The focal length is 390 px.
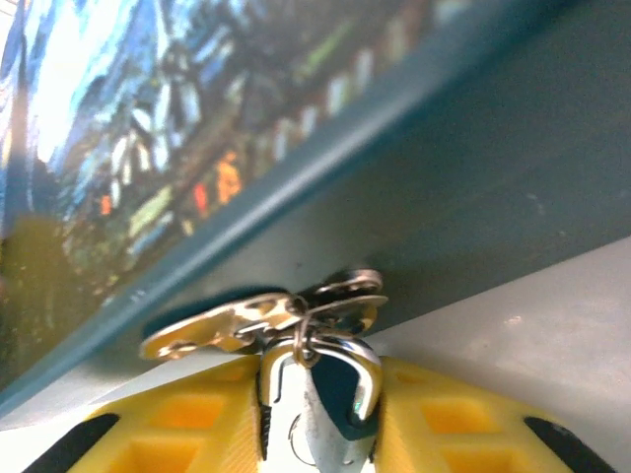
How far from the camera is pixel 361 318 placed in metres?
0.080

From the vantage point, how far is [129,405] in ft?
0.221

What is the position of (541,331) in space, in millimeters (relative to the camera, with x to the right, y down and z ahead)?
(46, 19, 78)

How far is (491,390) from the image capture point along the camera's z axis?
0.083 metres

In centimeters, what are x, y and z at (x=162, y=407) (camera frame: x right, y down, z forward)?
(-2.7, 3.0, 6.8)

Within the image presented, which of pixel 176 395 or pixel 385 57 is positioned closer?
pixel 385 57

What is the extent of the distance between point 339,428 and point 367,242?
0.147 feet

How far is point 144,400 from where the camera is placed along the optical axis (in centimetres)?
6.9

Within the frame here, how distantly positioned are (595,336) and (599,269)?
0.042 feet

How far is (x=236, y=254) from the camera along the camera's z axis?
45 millimetres

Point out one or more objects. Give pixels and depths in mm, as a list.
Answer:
- small silvery padlock [309,427]: 92 mm
- painted box [463,168]: 44 mm

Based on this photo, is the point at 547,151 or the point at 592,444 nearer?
the point at 547,151

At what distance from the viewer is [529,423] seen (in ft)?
0.205

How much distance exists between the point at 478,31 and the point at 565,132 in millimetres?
19

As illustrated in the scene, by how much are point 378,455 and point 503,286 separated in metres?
0.045

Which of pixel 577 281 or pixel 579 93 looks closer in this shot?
pixel 579 93

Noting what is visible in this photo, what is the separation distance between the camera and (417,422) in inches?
2.50

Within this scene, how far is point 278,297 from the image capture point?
0.201 feet
